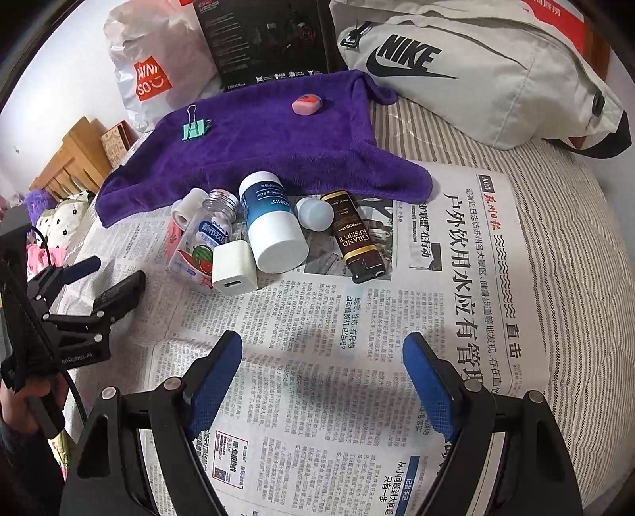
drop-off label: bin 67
**Question:** What's the bottles at x=274, y=222's width in centimetres?
**Answer:** 3.3 centimeters.

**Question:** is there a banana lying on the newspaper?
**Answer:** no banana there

**Question:** What's the z-distance of the charger at x=233, y=268 from the camera in centimetres?
**Answer:** 15.0 centimeters.

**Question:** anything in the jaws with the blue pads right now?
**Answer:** No, the blue-padded jaws are open and empty.

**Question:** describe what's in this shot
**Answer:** An open gripper with blue pads faces a newspaper-covered surface with small bottles, a white charger-like block and a brown and gold packet, with a purple towel and a white Nike bag behind them.

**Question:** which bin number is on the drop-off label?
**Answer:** bin 67

